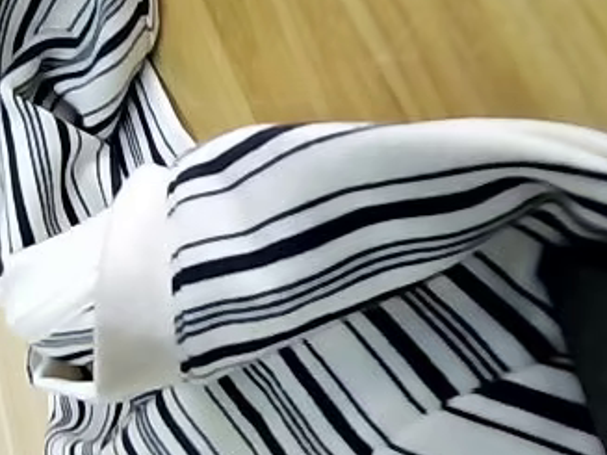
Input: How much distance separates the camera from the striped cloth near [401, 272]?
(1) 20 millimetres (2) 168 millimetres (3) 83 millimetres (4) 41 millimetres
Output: 3
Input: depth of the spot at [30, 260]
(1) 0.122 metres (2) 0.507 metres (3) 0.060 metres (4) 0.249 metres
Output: 1
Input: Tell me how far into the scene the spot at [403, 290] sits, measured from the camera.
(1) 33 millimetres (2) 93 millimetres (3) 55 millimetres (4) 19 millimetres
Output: 2
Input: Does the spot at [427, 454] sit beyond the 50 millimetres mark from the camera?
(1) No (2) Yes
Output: 2
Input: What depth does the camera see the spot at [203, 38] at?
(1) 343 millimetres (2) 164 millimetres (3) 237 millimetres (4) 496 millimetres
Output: 2
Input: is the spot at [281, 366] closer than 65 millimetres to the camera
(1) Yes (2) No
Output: 2
